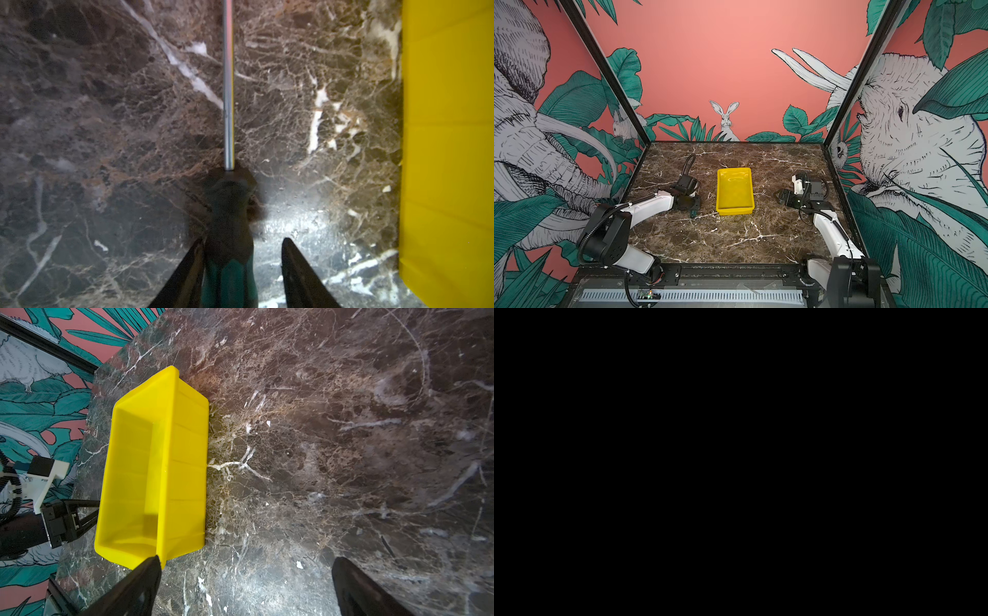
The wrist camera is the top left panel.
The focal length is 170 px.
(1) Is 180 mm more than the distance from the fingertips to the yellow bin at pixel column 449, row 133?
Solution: yes
